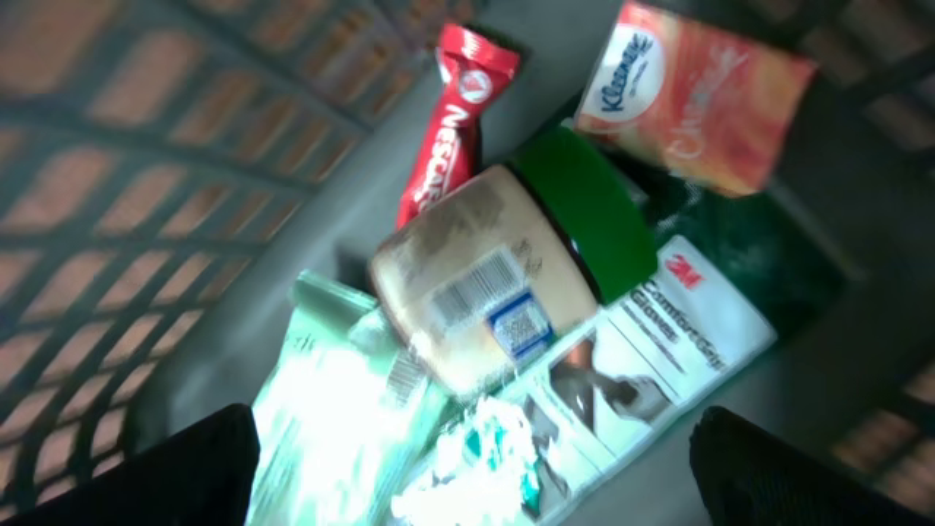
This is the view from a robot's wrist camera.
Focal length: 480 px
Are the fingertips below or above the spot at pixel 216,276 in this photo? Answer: below
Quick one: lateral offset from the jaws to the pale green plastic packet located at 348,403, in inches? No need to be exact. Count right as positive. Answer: -2
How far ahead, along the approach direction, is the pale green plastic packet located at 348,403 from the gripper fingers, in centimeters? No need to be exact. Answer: 8
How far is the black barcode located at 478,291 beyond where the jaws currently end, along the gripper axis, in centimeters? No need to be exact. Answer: 6
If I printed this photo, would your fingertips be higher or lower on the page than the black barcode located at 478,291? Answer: lower
